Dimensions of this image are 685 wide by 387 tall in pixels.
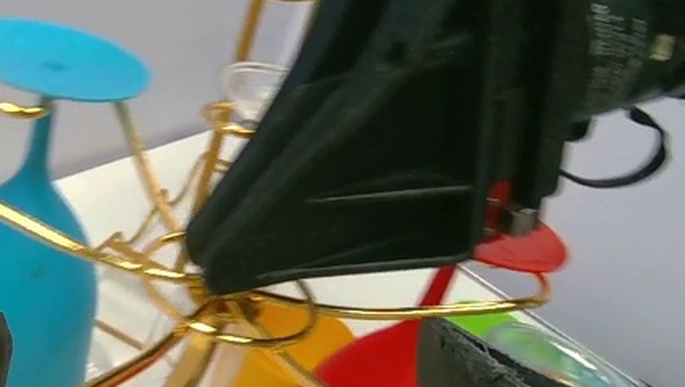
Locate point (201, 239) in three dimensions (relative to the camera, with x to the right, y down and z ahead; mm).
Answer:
(-42, 14, 200)

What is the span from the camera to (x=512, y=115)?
19.7cm

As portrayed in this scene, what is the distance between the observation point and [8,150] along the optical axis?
0.671 m

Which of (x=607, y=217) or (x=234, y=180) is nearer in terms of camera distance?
(x=234, y=180)

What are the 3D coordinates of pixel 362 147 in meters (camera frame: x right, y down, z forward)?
(0.005, -0.012, 0.189)

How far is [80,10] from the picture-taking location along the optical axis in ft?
2.145

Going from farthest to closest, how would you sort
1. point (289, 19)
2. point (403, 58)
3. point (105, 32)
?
point (289, 19), point (105, 32), point (403, 58)

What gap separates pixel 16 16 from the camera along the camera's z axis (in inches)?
23.24

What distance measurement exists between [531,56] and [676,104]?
2.363ft

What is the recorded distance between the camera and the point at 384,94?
0.183 m

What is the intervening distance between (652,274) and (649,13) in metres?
0.752

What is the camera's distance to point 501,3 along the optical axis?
0.581 ft

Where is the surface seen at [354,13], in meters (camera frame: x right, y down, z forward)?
(0.002, -0.050, 0.199)

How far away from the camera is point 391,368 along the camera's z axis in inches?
12.29

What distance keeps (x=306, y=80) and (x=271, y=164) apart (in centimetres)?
2.6

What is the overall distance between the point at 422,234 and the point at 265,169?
50 mm

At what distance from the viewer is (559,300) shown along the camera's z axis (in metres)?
0.953

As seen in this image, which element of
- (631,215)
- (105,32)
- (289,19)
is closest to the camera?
(105,32)

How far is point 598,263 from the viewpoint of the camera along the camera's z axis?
0.918m

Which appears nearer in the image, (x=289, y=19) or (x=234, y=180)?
(x=234, y=180)

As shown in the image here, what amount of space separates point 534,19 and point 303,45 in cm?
6.3

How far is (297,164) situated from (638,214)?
0.783 metres
